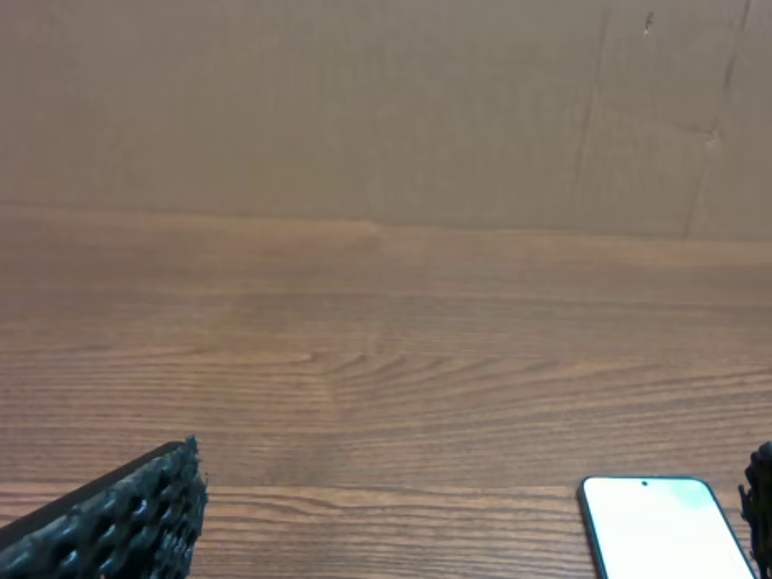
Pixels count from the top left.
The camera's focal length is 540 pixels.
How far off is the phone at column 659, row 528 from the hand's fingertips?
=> ~23.5 centimeters
